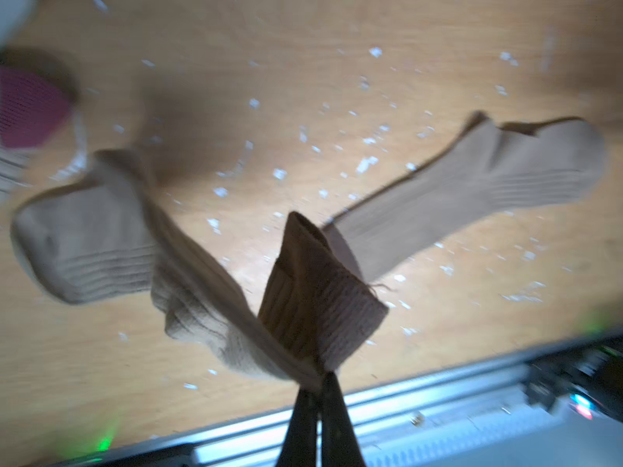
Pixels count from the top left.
> Of the two, point (360, 222) and point (320, 370), which is closest to the camera?
Point (320, 370).
> Point (320, 370) to point (95, 140), how far?
About 21.4 cm.
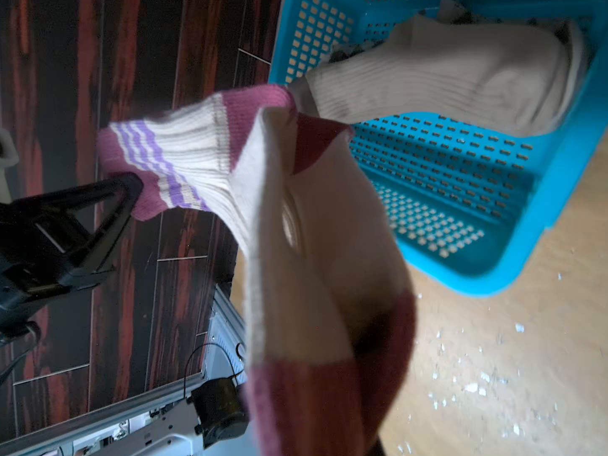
> Of the two, point (99, 419) and point (375, 90), which is closest to the camera?
Point (375, 90).
> Point (305, 74) to point (423, 361), how far?
About 36.8 cm.
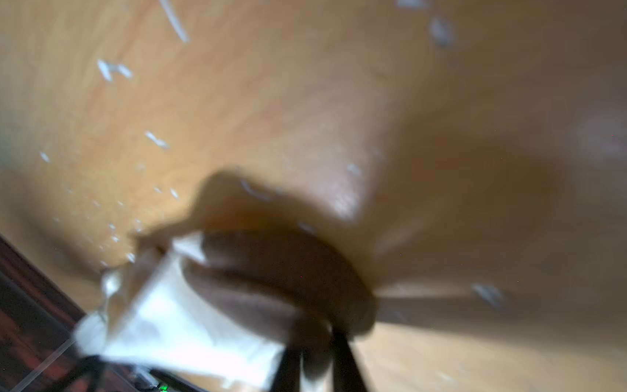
> Of the two, point (34, 348) and point (433, 240), which is closest to the camera?
Point (433, 240).
> Point (34, 348) to point (37, 195), how far?
About 56.2 cm.
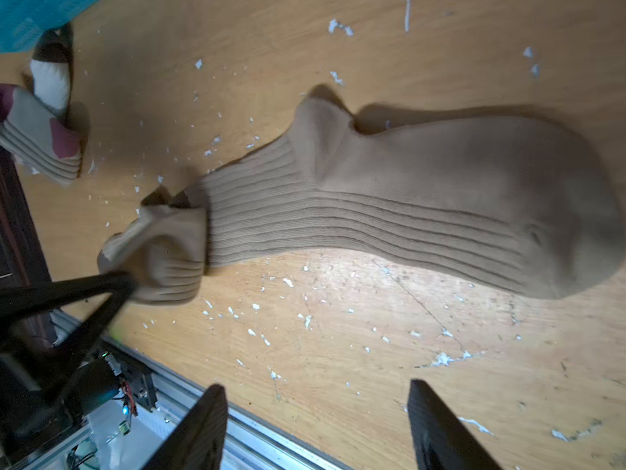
> Of the two, point (391, 191) and point (345, 260), which is closest to the camera?
Point (391, 191).
> Point (211, 444) to point (62, 121), how far?
About 43.5 cm.
